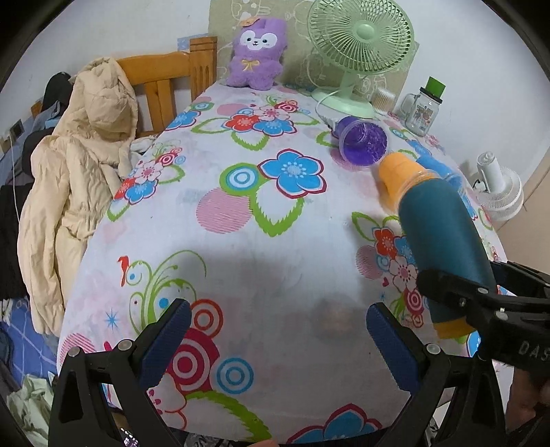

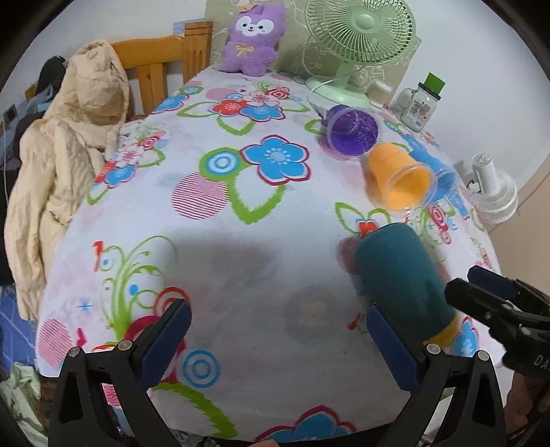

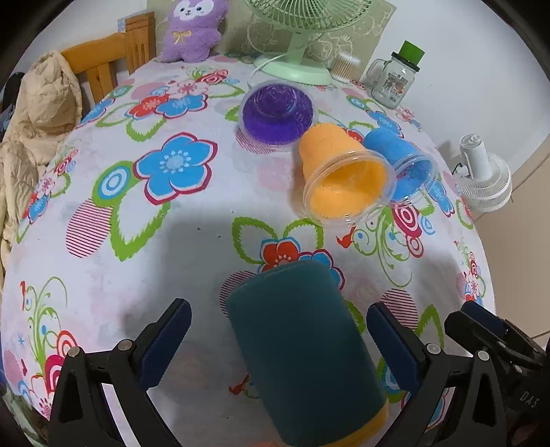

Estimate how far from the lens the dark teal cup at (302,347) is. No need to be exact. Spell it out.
Three inches

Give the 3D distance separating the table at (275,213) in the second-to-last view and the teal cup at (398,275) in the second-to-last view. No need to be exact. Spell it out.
Five inches

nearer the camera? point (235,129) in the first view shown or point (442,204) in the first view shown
Point (442,204) in the first view shown

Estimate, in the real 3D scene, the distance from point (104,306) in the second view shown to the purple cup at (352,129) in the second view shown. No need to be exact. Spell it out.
Fifteen inches

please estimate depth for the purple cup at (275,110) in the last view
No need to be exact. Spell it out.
Nine inches

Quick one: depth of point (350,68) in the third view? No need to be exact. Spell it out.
Fourteen inches

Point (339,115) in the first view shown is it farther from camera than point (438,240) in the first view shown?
Yes

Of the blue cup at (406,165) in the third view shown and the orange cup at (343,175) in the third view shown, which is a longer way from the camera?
The orange cup

